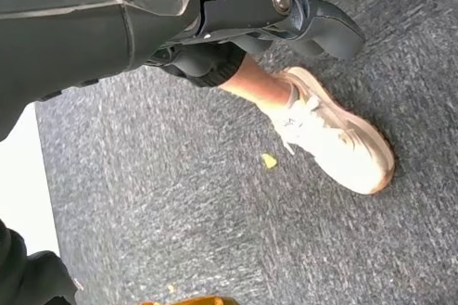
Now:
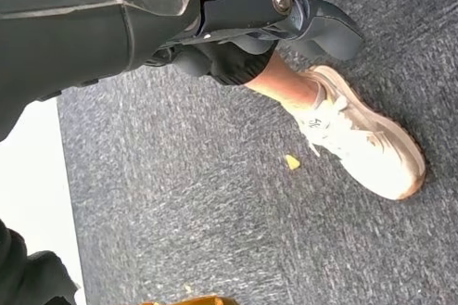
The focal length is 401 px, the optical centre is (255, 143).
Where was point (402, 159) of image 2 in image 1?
[372, 155]
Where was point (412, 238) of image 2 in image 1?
[383, 231]
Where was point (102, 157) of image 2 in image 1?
[82, 160]
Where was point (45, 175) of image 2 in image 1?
[25, 180]
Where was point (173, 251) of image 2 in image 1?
[156, 252]
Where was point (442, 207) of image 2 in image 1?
[411, 199]
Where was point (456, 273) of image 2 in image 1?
[425, 261]
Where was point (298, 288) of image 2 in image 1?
[277, 283]
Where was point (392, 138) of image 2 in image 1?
[362, 135]
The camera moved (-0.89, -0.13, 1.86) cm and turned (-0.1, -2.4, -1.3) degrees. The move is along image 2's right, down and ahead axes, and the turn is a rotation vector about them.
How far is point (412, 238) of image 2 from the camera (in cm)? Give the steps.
In image 1: (383, 231)
Lens distortion: small
With the camera's turn undone = (383, 231) rotated by (0.1, 2.4, 1.3) degrees = (400, 235)
Shift in x = 400 − 412 = -12 px
Pixels from centre = 400 − 255 = 145 px
Depth = (focal length × move right − pixels from centre × move ahead) ÷ shift = (401 × (-0.89) − 145 × 1.86) ÷ (-12) = (-356.89 − 269.7) ÷ (-12) = -626.59 ÷ (-12) = 52.2 cm
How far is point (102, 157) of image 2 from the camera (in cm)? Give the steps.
In image 1: (82, 160)
Lens distortion: small
With the camera's turn undone = (82, 160) rotated by (0.1, 2.4, 1.3) degrees = (101, 155)
Shift in y = 155 − 157 = -2 px, too small to triangulate
Depth ≈ 103.4 cm
